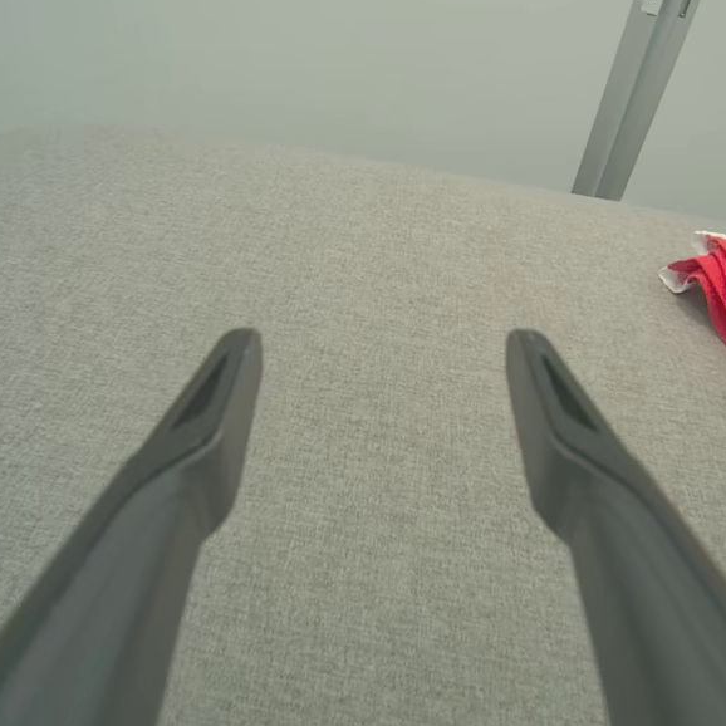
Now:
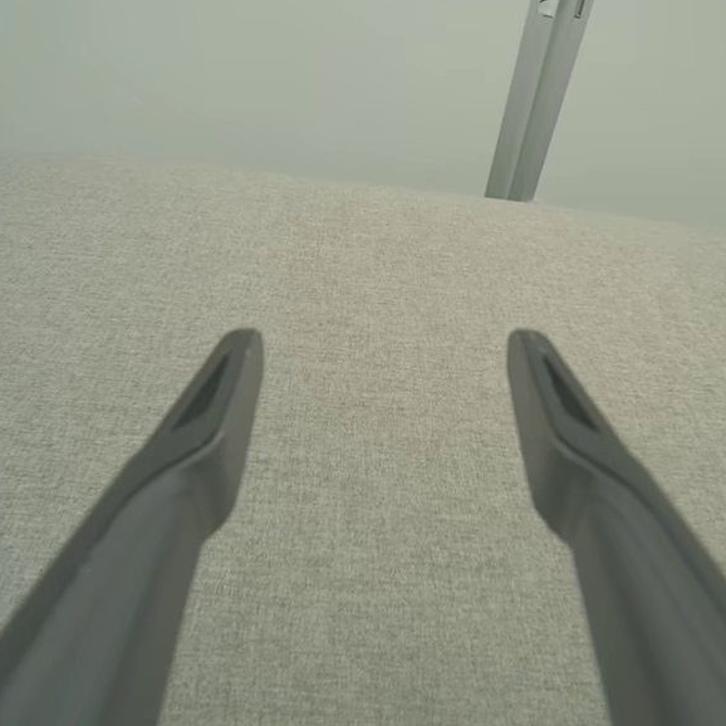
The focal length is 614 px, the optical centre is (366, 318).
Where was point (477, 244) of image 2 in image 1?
[567, 237]
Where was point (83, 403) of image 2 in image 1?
[193, 355]
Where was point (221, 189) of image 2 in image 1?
[319, 170]
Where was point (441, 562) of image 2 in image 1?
[519, 530]
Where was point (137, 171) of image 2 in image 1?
[241, 149]
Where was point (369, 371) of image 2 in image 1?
[457, 349]
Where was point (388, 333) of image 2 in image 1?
[476, 315]
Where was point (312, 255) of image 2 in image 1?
[404, 237]
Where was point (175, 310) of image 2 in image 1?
[276, 279]
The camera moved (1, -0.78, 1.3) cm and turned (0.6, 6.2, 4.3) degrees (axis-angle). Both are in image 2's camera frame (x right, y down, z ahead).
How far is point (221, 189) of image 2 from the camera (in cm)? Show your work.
In image 1: (319, 170)
Lens distortion: small
Corrected for the turn = (319, 170) rotated by (-0.6, -6.2, -4.3) degrees = (241, 181)
Disparity in x = 241 - 221 = 20 px
Pixels from centre = 241 - 366 = -125 px
Depth = (focal length * move right - pixels from centre * move ahead) / disparity = (614 * 1 - (-125) * 1.3) / 20 = (614 - (-162.5)) / 20 = 776.5 / 20 = 38.8 cm
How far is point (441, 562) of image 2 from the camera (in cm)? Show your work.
In image 1: (519, 530)
Lens distortion: small
Corrected for the turn = (519, 530) rotated by (-0.6, -6.2, -4.3) degrees = (466, 523)
Disparity in y = 523 - 562 = -39 px
Pixels from centre = 523 - 318 = 205 px
Depth = (focal length * move down - pixels from centre * move ahead) / disparity = (614 * (-0.78) - 205 * 1.3) / (-39) = (-478.92 - 266.5) / (-39) = -745.42 / (-39) = 19.1 cm
